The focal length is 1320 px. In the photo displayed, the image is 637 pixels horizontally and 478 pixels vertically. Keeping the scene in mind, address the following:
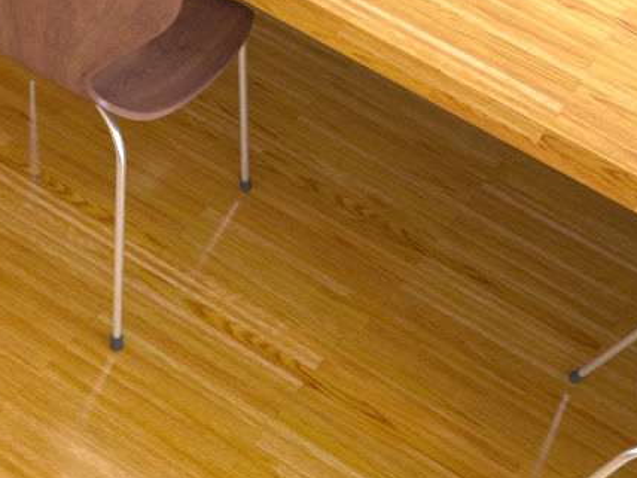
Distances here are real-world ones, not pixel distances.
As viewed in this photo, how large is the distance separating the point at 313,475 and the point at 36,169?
63 centimetres

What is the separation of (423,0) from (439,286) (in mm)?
642

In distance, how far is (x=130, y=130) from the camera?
2072 mm

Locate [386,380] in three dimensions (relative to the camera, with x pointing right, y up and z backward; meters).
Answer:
(0.09, -0.20, -1.90)

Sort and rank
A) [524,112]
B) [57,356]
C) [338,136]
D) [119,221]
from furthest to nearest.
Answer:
[338,136], [57,356], [119,221], [524,112]

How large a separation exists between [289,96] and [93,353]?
1.99 feet

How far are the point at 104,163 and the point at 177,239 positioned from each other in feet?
0.58

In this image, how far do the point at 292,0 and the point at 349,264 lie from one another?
2.08 feet

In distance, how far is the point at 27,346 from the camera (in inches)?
70.7

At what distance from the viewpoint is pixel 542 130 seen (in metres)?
1.41

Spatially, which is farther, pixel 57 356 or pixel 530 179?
pixel 530 179

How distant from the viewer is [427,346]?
195 cm

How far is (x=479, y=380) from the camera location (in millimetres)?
1935

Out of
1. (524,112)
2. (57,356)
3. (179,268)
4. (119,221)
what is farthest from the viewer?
(179,268)

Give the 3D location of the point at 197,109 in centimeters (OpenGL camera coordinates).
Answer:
(-20, 21, -213)

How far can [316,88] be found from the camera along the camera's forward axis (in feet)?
7.27

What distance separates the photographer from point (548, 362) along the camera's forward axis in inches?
78.0

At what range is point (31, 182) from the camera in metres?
1.97

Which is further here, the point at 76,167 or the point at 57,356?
the point at 76,167

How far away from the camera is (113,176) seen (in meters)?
2.01

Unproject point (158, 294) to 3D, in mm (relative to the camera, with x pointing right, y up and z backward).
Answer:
(-231, -80, -1897)

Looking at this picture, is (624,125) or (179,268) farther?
(179,268)

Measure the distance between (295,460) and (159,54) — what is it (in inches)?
22.6
